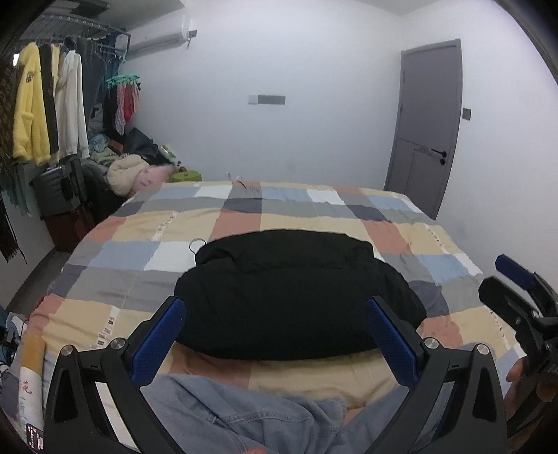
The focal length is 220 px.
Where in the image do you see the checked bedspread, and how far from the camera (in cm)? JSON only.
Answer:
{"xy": [244, 210], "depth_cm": 94.5}

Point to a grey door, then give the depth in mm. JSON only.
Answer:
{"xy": [425, 126], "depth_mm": 1411}

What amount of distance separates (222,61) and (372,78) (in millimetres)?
1488

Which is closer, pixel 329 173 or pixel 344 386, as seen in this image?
pixel 344 386

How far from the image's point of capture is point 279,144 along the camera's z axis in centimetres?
199.5

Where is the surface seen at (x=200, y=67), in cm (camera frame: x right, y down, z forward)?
(-70.9, -160.1, 151.4)

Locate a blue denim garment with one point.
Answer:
[227, 412]

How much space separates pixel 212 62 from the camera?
149.7 centimetres

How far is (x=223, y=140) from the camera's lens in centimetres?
194.3

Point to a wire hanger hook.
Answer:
(197, 244)

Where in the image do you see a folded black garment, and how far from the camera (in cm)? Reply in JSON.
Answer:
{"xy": [293, 293], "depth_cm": 38.4}

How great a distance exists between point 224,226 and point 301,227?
30.3cm

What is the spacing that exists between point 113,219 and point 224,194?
0.588m

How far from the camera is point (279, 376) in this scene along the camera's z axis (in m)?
0.355

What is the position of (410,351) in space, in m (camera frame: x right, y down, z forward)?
(0.052, 0.044, 0.061)

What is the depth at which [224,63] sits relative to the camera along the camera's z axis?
1517mm

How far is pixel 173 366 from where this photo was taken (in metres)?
0.344

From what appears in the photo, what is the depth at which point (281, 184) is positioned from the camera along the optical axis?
1.254 meters

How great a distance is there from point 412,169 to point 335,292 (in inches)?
77.93

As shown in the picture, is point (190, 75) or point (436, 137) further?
point (190, 75)

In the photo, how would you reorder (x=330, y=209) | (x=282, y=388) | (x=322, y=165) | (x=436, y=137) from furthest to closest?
1. (x=322, y=165)
2. (x=436, y=137)
3. (x=330, y=209)
4. (x=282, y=388)

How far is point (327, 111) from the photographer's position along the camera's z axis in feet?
5.954
